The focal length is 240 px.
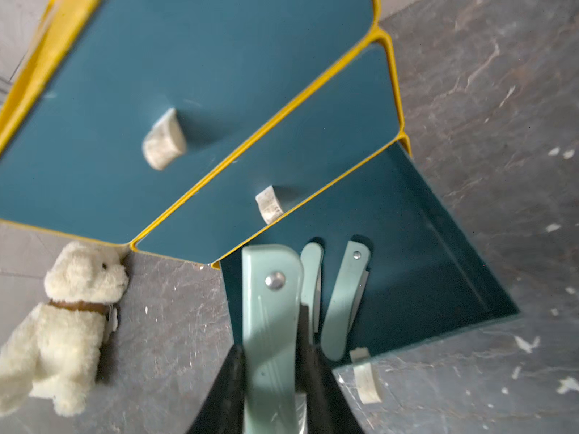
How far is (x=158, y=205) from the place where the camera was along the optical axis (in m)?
0.14

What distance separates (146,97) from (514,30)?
0.30 meters

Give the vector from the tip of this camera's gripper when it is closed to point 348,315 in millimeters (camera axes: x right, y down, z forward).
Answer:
(55, 29, 120)

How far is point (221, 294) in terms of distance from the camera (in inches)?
11.90

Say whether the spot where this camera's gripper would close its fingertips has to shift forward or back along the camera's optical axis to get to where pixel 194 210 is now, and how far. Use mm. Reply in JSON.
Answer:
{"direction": "forward", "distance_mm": 58}

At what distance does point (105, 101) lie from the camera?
89 mm

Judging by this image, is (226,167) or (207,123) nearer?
(207,123)

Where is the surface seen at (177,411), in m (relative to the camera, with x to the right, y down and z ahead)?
(-0.135, 0.217, 0.285)

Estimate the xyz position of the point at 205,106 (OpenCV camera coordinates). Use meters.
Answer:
(-0.036, -0.044, 0.103)

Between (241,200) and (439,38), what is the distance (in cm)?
26.3

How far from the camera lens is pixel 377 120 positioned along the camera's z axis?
0.471 ft

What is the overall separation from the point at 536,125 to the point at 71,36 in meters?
0.28

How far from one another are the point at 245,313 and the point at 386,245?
16.7 centimetres

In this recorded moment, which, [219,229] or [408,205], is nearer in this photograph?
[219,229]

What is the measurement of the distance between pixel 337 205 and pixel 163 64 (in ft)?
0.64

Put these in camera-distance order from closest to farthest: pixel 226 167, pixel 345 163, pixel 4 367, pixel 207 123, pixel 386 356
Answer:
pixel 207 123 < pixel 226 167 < pixel 345 163 < pixel 386 356 < pixel 4 367

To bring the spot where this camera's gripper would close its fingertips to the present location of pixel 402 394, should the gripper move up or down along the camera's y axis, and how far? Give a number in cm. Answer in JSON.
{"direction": "down", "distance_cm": 7.5}

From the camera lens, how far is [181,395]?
0.29 m

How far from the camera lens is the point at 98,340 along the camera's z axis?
0.37 meters

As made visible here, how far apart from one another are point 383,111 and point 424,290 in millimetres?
136

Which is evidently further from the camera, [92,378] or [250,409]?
[92,378]

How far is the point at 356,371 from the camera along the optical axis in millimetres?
172

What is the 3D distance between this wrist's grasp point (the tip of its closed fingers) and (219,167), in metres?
0.09

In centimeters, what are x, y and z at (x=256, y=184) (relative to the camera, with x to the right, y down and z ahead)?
(-2.2, -1.9, 15.2)

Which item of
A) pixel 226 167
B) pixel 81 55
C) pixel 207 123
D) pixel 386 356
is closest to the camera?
pixel 81 55

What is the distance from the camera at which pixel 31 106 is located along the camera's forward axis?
0.270 feet

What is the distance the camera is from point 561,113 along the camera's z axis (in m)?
0.19
